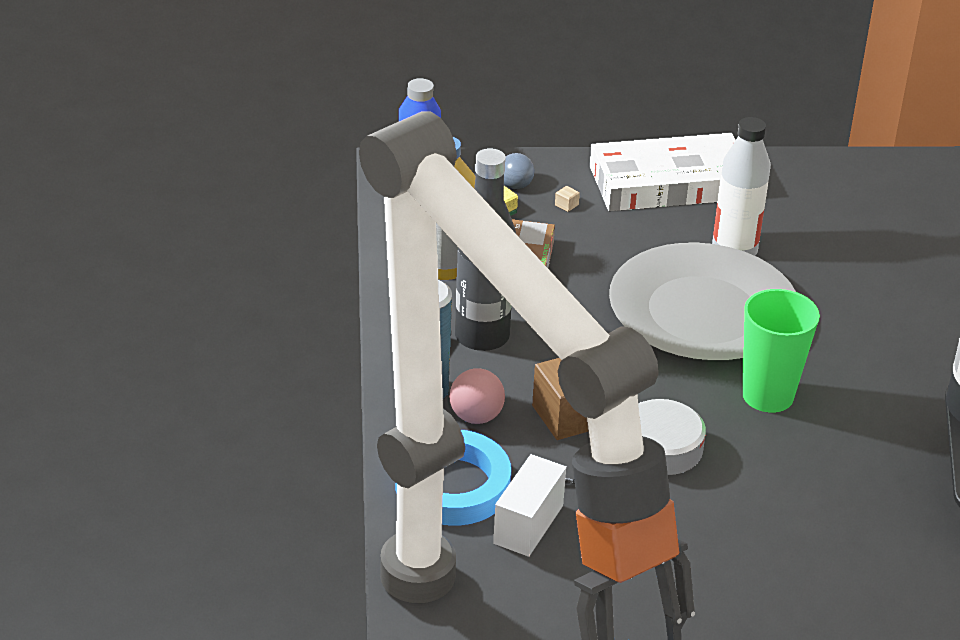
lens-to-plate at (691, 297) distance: 2.30 metres
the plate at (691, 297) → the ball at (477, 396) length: 0.33 metres
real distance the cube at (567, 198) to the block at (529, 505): 0.56 metres
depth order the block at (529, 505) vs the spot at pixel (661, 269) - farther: the spot at pixel (661, 269)
